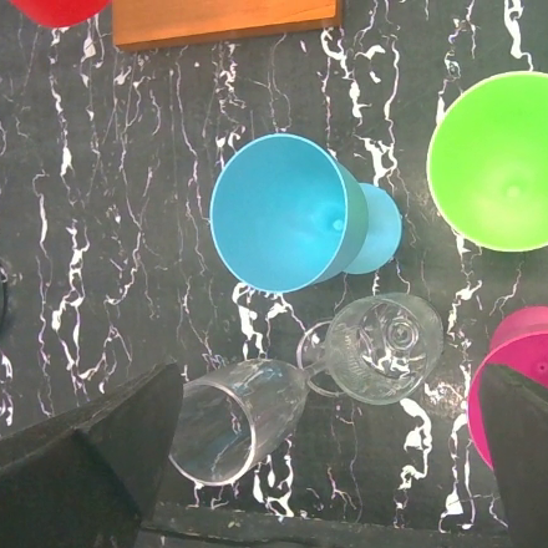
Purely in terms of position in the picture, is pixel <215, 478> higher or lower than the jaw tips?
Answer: lower
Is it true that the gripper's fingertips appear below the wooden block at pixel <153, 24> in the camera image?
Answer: yes
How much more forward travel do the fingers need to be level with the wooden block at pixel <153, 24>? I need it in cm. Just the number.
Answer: 41.2
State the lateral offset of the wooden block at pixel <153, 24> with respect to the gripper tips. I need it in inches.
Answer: left: 5.8
